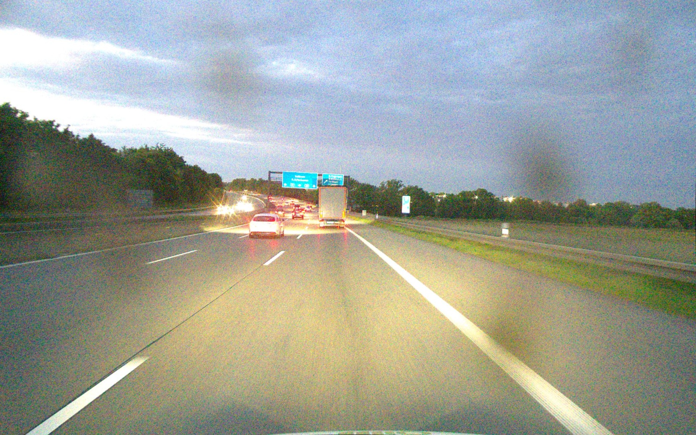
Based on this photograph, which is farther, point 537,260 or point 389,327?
point 537,260

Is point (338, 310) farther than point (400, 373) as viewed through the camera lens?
Yes

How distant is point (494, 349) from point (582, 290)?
629 cm

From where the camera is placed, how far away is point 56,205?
258 feet

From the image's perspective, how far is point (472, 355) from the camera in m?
6.42

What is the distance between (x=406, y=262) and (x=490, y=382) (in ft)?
42.9

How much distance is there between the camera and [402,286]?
12.4 m

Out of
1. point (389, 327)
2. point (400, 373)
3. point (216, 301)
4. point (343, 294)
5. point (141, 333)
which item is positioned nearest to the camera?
point (400, 373)

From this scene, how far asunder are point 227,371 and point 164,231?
97.7 ft

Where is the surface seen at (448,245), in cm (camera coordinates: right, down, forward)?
(459, 145, 2834)

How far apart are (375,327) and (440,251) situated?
16.8 meters

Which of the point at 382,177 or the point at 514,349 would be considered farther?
the point at 382,177

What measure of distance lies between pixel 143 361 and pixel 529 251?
50.7ft

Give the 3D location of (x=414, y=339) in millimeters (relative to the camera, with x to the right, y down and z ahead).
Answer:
(762, 1494, 7300)

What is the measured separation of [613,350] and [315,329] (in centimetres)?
369

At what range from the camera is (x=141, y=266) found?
55.1 feet

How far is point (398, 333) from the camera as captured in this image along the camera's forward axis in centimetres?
761

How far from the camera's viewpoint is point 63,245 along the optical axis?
21.0 meters

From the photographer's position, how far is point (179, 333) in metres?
7.43

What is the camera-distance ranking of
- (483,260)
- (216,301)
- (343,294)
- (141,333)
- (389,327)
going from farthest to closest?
(483,260), (343,294), (216,301), (389,327), (141,333)

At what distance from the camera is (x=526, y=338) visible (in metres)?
7.34

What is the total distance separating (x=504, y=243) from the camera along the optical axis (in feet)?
69.4

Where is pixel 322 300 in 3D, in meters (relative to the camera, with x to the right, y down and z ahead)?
(-0.57, 1.47, 10.45)
